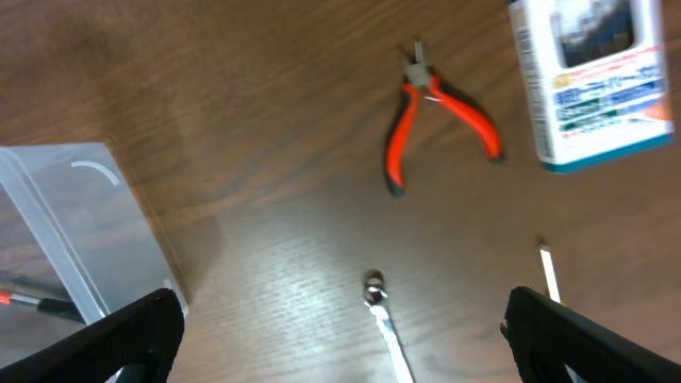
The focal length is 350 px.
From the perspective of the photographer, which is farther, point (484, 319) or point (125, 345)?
point (484, 319)

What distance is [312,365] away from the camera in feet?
1.036

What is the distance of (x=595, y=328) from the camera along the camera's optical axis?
2.71 inches

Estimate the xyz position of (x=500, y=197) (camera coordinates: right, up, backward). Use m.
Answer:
(0.128, -0.006, -0.271)

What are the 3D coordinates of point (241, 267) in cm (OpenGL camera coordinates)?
(-8.2, -6.6, -29.5)

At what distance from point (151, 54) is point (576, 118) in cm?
30.7

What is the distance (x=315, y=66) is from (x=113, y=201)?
0.200 m

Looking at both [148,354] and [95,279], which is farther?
[95,279]

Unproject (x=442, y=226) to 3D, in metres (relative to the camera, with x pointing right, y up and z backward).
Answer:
(0.085, -0.029, -0.278)

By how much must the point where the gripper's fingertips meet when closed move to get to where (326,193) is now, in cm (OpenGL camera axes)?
(-0.9, 3.2, -18.1)

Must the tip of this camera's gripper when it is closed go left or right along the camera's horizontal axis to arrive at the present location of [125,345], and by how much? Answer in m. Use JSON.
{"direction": "left", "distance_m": 0.045}

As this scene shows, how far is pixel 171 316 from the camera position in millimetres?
92

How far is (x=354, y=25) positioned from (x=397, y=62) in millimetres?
40

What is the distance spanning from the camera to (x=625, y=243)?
27.5cm

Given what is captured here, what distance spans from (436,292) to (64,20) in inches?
14.09

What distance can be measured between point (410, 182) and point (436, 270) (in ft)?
0.261

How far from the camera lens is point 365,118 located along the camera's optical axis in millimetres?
261

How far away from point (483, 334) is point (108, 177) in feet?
1.131

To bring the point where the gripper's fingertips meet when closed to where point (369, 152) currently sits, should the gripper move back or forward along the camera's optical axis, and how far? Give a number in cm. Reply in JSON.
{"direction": "forward", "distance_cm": 17.2}

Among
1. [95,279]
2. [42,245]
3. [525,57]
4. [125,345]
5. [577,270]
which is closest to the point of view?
[125,345]

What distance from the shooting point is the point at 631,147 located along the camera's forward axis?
236 millimetres

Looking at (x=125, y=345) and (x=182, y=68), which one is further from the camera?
(x=182, y=68)

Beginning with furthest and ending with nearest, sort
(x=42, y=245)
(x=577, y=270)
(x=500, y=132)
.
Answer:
(x=577, y=270) > (x=500, y=132) > (x=42, y=245)

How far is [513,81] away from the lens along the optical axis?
0.819ft

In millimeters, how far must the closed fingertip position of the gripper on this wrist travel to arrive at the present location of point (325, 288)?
208

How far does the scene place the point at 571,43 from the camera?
0.223 meters

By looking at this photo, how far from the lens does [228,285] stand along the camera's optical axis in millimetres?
299
